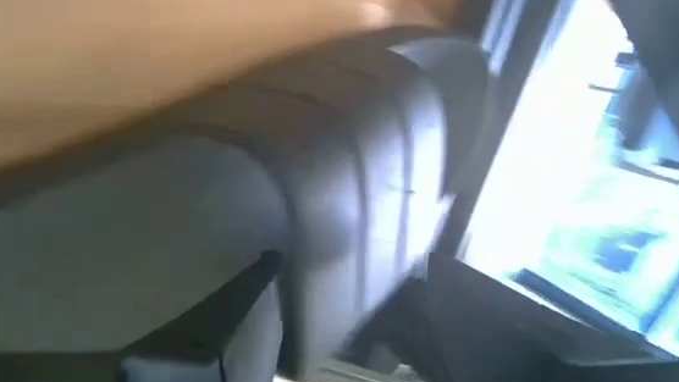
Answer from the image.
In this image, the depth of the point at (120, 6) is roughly 0.103 m.
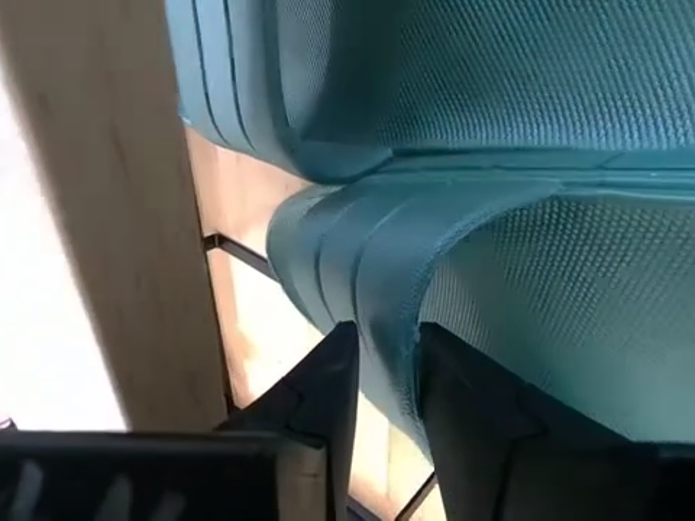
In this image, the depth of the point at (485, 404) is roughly 0.069 m.
